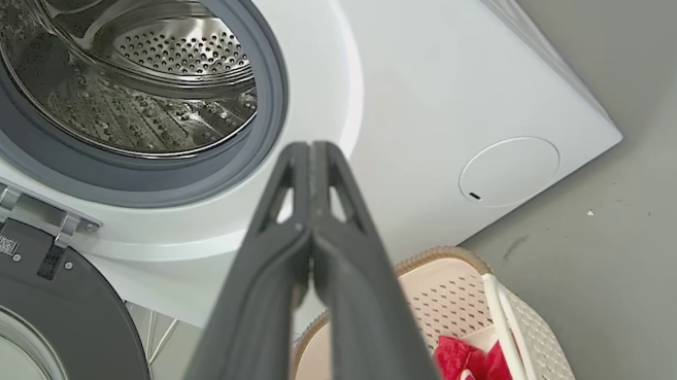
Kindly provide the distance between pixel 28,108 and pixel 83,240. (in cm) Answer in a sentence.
The actual distance between pixel 28,108 and pixel 83,240 is close to 18.1 cm.
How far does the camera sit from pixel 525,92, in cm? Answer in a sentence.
Pixel 525,92 is at a depth of 51.6 cm.
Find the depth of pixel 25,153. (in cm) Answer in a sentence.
Pixel 25,153 lies at roughly 55.0 cm from the camera.
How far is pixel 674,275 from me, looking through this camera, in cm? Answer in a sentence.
The depth of pixel 674,275 is 52.2 cm.
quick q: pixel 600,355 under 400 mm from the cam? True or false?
False
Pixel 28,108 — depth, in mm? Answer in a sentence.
Relative to the camera, pixel 28,108 sits at a depth of 567 mm.
